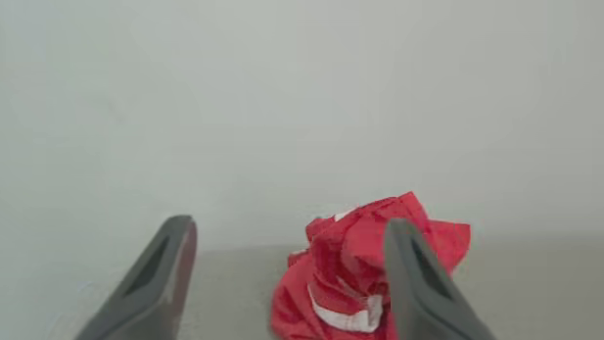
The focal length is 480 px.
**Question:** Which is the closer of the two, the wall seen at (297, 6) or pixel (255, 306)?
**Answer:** pixel (255, 306)

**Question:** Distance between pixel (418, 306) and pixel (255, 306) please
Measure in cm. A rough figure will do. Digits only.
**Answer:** 31

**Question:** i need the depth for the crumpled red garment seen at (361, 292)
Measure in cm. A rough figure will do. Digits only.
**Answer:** 30

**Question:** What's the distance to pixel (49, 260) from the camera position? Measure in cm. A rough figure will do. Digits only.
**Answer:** 55

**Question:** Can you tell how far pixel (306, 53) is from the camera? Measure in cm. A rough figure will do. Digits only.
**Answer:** 54

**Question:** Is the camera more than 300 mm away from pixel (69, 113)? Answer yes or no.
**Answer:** Yes

